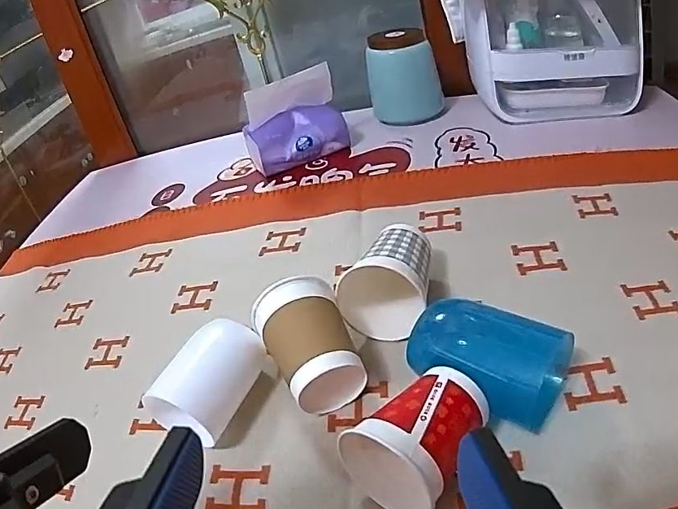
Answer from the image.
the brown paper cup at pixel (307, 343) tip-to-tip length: 10.3 centimetres
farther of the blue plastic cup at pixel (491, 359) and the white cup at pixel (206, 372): the white cup
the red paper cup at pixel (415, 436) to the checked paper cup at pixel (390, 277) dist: 14.6 centimetres
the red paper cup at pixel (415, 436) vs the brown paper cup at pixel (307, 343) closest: the red paper cup
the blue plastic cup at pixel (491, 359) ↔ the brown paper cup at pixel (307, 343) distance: 12.4 centimetres
